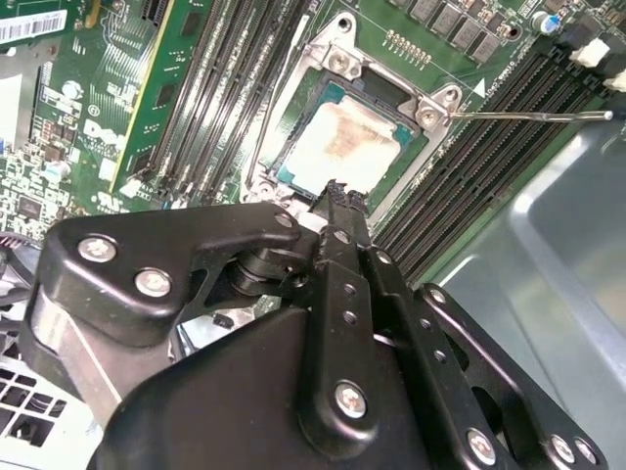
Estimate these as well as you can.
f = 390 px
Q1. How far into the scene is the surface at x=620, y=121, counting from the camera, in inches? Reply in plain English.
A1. The surface at x=620, y=121 sits 6.5 in from the camera.

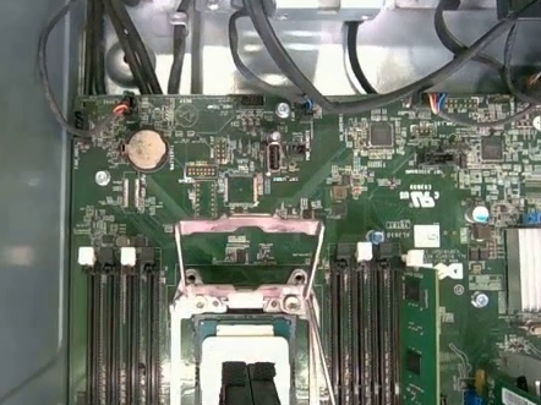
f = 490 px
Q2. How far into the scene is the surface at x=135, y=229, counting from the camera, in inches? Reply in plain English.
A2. The surface at x=135, y=229 sits 9.7 in from the camera.

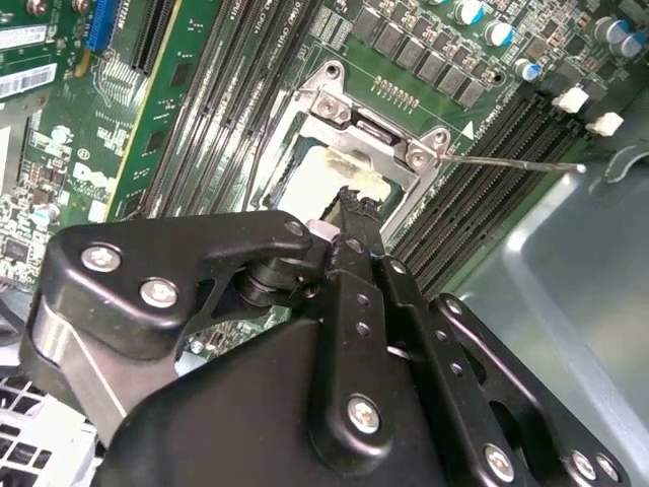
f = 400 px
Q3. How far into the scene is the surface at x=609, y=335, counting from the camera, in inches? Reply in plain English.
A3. The surface at x=609, y=335 sits 5.6 in from the camera.

